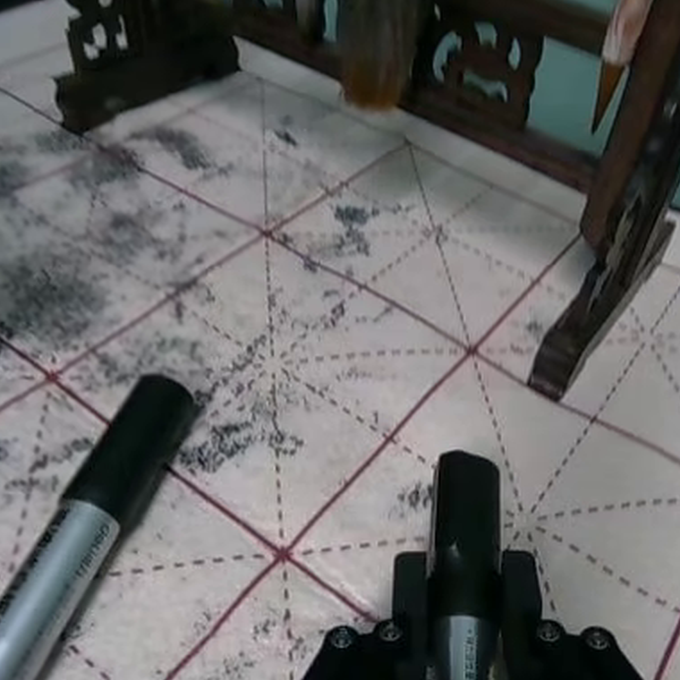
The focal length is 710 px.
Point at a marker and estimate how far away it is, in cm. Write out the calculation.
Location: (43, 584)
Opposite edges: (19, 573), (76, 609)
Span in pixels = sqrt((76 - 19)^2 + (609 - 573)^2) = 67 px
Real span: about 1.6 cm
Distance = focal length * real span / span in pixels = 710 * 1.6 / 67 = 17.0 cm
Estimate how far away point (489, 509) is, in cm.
16.8
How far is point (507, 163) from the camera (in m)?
0.344
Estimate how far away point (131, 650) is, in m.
0.172
